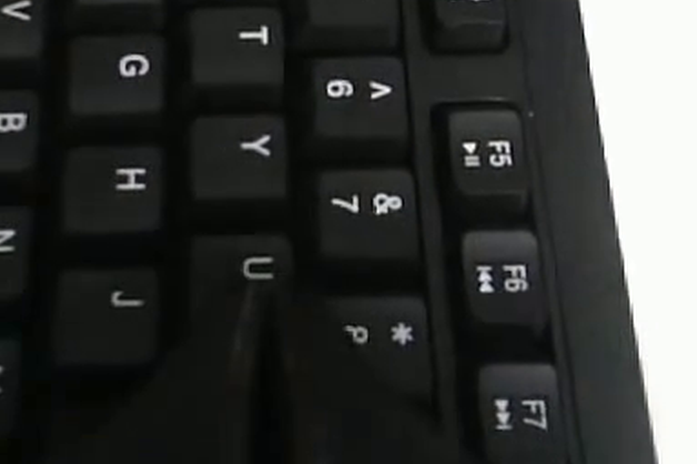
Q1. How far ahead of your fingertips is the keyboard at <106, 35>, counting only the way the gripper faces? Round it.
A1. 4cm ahead.

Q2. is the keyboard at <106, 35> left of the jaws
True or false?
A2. True.

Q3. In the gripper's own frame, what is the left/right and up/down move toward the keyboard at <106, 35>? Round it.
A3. Move the gripper 3cm to the left and 4cm up.

